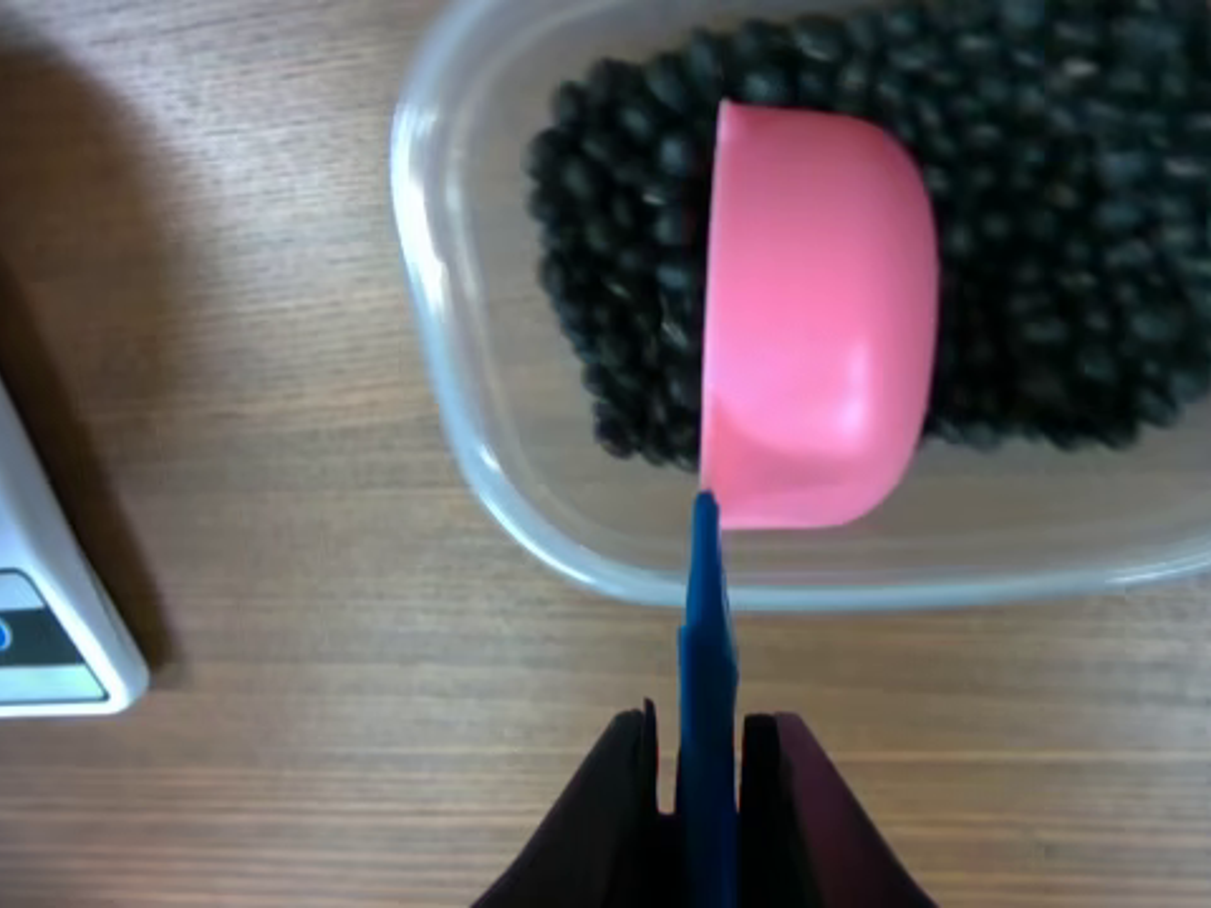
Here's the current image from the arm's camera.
Find the true width of the pink scoop. (in millimetres) A rough figure will do. Say it as you would aloud. -> Forty-three millimetres
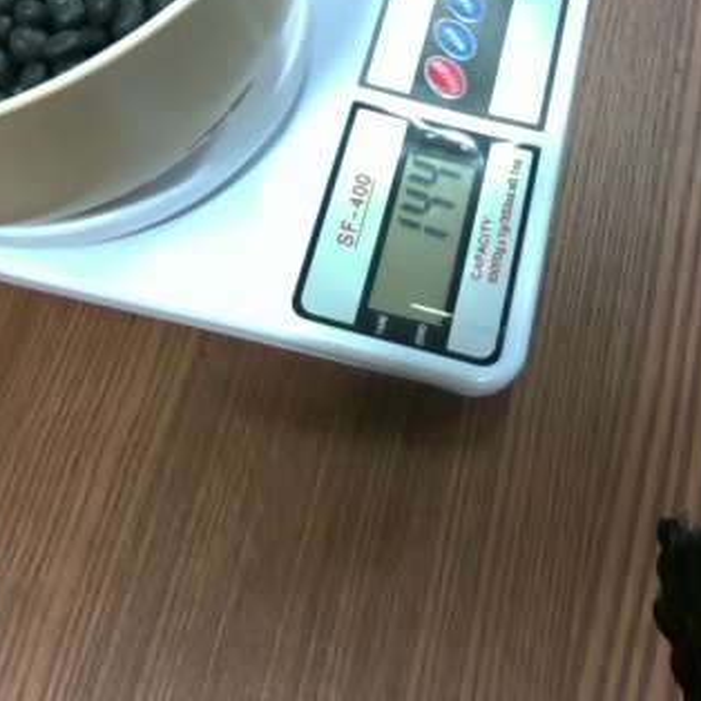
Find the true width of the display. (in millimetres) A rough figure will do. Say it as you would aloud. -> Nineteen millimetres
